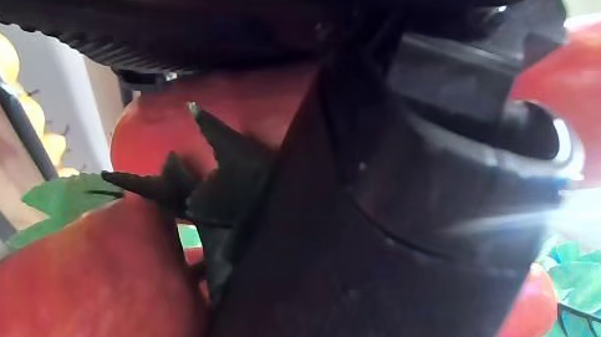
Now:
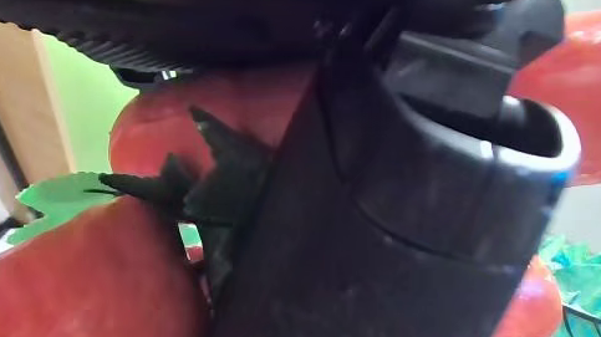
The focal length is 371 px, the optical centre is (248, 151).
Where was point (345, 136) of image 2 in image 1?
on the gripper
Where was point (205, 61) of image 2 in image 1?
on the gripper
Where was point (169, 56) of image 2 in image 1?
on the gripper
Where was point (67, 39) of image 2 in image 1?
on the gripper
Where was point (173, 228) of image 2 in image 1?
on the gripper
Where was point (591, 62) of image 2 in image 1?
moved
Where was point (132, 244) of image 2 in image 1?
on the gripper
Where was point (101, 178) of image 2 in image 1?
on the gripper
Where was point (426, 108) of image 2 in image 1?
on the gripper
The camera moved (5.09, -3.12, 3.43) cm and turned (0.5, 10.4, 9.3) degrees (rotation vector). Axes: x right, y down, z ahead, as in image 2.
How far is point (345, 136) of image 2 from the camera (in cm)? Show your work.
In image 1: it moves with the camera, so can't triangulate
Estimated depth ~ 4.9 cm
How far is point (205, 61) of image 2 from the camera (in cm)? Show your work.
In image 1: it moves with the camera, so can't triangulate
Estimated depth ~ 7.3 cm
